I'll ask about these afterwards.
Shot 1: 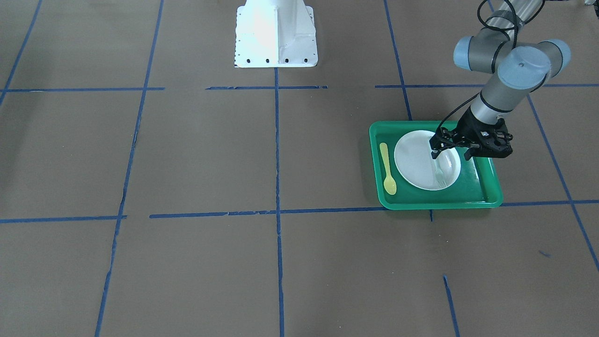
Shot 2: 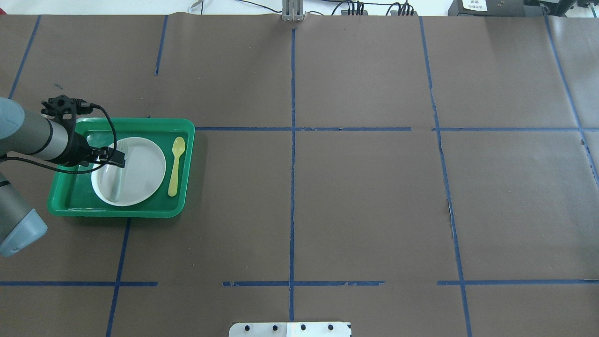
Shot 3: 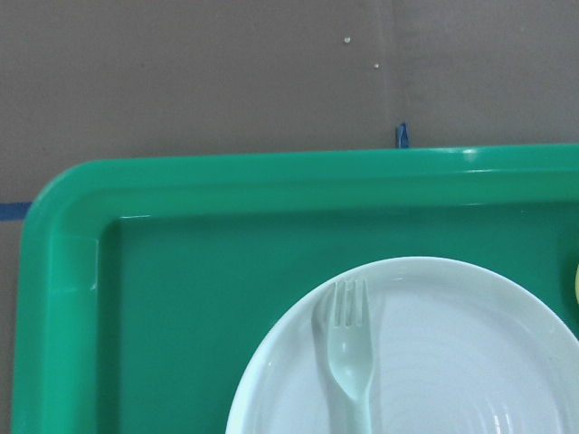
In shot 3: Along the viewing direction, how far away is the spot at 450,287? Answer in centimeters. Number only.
21

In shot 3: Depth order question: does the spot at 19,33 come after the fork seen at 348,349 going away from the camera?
Yes.

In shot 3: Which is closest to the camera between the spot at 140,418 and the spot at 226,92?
spot at 140,418

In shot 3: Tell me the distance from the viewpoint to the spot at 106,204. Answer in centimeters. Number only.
20

